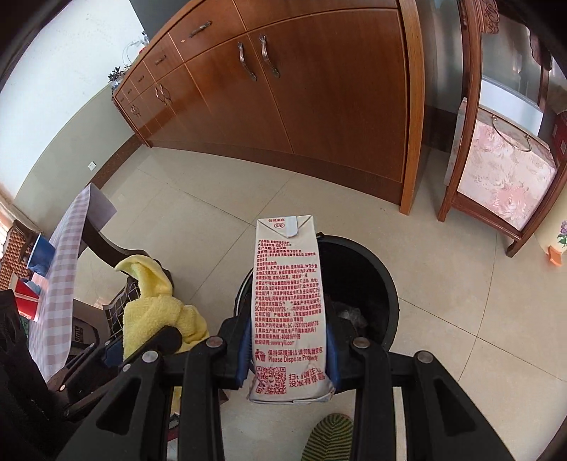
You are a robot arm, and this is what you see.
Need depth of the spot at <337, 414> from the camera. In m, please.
0.358 meters
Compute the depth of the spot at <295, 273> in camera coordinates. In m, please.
0.110 meters
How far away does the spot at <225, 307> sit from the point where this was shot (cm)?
60.2 centimeters
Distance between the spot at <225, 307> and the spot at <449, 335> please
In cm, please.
61.4 centimeters
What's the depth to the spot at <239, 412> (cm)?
42.8 centimeters
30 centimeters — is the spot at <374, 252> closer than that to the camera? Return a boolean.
false
